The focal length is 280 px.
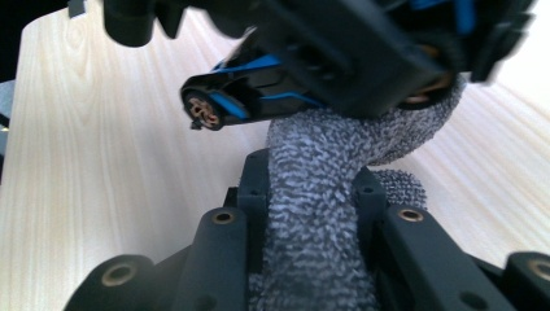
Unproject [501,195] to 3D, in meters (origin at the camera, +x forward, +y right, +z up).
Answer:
(0.163, 0.132, -0.023)

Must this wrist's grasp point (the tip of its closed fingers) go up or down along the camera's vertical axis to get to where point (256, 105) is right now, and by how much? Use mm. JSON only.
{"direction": "up", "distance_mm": 26}

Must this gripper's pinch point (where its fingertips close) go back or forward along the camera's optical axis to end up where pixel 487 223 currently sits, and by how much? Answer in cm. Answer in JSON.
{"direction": "forward", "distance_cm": 4.4}

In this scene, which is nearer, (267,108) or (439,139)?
(267,108)

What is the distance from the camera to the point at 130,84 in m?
0.267

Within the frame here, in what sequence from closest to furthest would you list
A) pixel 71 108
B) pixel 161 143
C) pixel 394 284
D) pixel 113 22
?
pixel 394 284 → pixel 113 22 → pixel 161 143 → pixel 71 108

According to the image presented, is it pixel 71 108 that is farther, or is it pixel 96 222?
pixel 71 108

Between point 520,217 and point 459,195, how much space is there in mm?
31

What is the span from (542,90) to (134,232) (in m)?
0.297

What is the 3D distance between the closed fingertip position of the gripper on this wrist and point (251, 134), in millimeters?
107

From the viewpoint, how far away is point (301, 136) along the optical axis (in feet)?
0.258

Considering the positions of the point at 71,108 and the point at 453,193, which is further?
the point at 71,108

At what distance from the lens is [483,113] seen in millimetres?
194

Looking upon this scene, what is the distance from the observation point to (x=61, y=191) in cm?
21.1

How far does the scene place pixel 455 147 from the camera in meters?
0.184

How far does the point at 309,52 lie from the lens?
63mm

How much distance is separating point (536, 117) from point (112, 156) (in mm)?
306

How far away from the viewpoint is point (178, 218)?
0.185 m

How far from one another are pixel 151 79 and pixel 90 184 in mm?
112

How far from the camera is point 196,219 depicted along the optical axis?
18.2 centimetres

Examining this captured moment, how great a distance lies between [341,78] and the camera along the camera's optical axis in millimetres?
64

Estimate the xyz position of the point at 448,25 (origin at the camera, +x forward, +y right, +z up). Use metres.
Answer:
(0.072, 0.045, 0.034)

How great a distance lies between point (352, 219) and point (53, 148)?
0.870 feet

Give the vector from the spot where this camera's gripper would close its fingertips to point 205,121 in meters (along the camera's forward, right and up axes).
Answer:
(0.014, -0.040, 0.022)

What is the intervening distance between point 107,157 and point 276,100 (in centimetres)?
17.9

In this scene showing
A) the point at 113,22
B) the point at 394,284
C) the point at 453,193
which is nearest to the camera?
the point at 394,284

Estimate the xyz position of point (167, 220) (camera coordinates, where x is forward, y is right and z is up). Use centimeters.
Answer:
(18.5, -7.0, -4.3)
